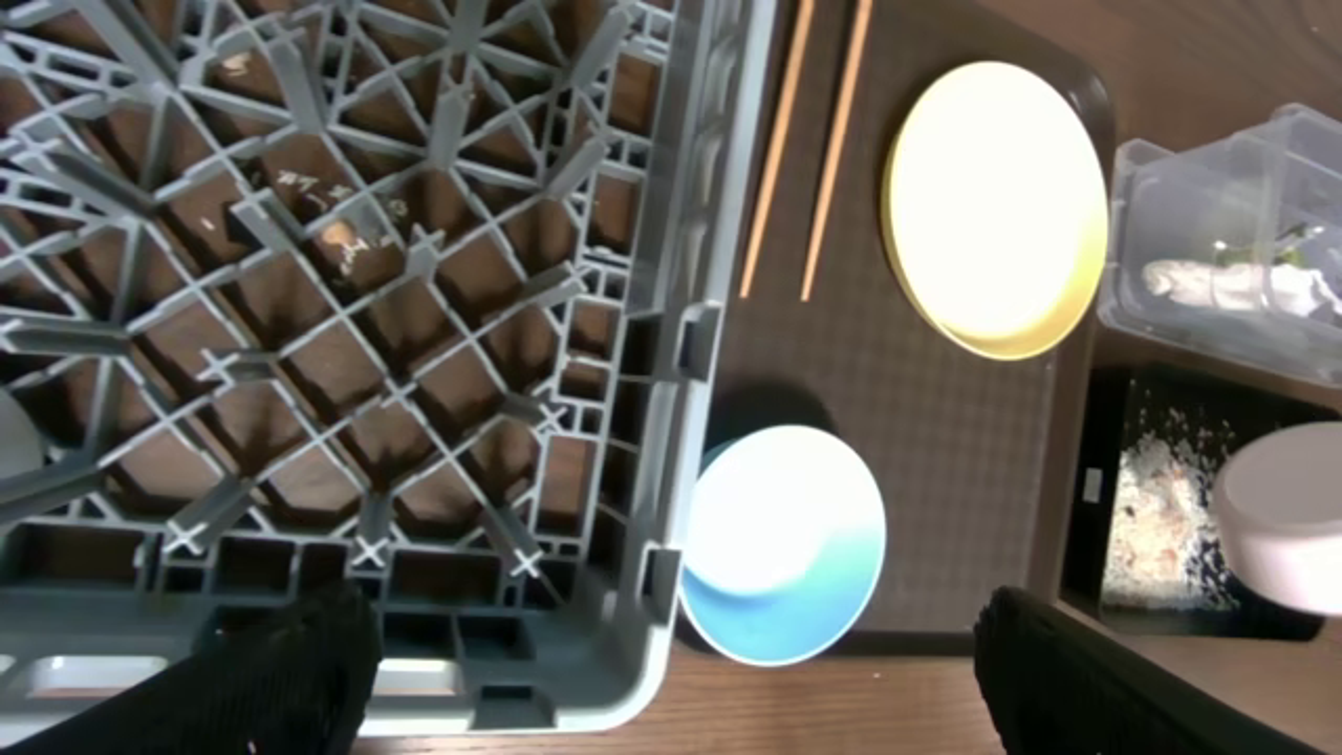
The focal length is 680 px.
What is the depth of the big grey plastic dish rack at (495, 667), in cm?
25.3
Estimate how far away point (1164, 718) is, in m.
0.062
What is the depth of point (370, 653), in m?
0.102
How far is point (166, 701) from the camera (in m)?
0.061
